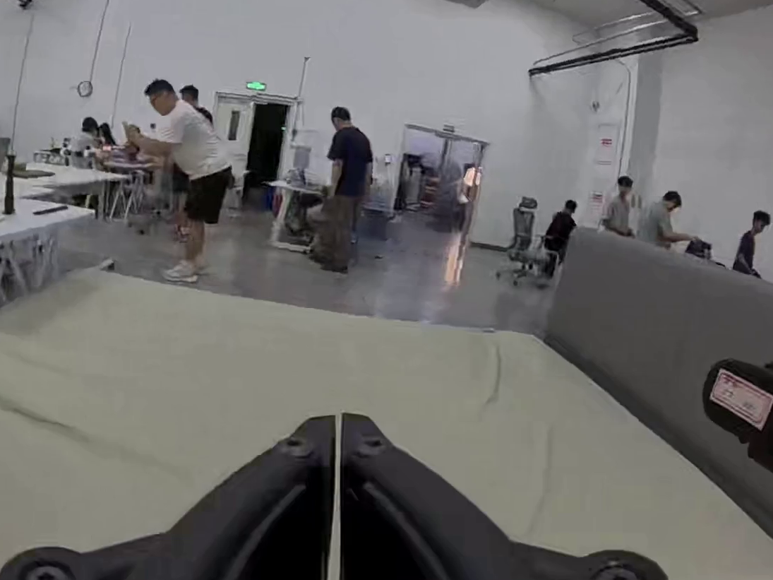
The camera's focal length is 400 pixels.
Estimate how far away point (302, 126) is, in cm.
704.1
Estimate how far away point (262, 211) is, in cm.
734.4
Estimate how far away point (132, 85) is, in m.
6.620
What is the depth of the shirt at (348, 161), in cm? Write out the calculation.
Physical size ≈ 73.2 cm
Opposite edges: (341, 194), (357, 128)
Apparent size = √((357 − 341)² + (194 − 128)²) = 68 px
Depth = focal length × physical size ÷ apparent size = 400 × 73.2 ÷ 68 = 430.6 cm
